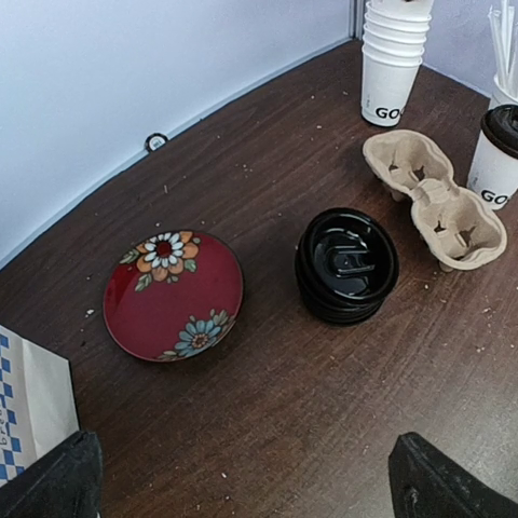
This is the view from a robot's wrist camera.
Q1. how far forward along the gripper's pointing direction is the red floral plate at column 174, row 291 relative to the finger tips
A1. About 282 millimetres

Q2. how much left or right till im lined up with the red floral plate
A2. 78 millimetres to the left

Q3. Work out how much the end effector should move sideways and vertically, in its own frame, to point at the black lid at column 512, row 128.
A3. 298 millimetres to the right; 103 millimetres up

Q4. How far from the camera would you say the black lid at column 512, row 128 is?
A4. About 309 millimetres

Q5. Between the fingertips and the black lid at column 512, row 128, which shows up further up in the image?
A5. The black lid at column 512, row 128

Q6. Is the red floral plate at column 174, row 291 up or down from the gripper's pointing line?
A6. Down

